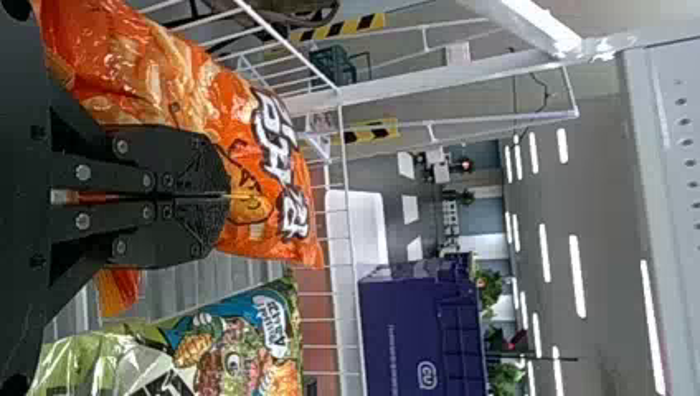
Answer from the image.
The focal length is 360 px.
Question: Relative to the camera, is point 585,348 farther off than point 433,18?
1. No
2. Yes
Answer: 2. Yes

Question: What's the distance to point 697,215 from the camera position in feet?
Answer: 1 foot

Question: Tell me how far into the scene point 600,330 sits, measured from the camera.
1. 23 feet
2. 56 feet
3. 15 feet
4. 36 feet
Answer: 3. 15 feet

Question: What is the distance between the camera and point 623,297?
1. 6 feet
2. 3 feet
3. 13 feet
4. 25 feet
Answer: 3. 13 feet

